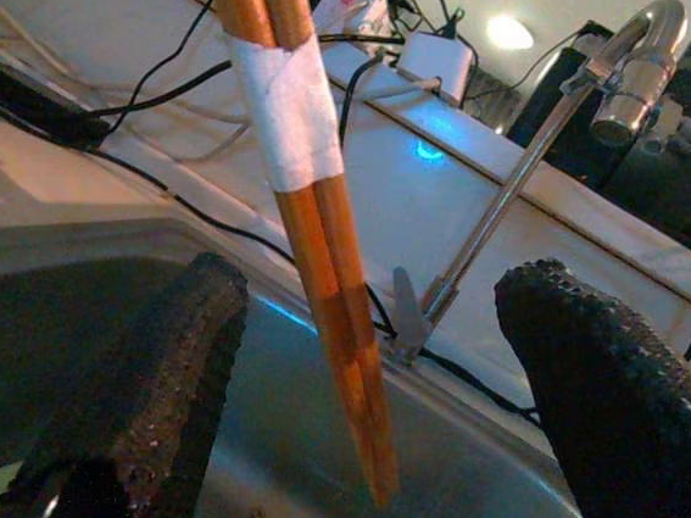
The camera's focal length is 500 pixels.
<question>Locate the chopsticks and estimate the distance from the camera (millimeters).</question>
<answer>(319, 239), 90 mm</answer>
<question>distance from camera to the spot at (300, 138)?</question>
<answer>78 mm</answer>
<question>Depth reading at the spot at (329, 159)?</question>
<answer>82 mm</answer>
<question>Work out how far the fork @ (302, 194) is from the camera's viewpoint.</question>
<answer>not found</answer>
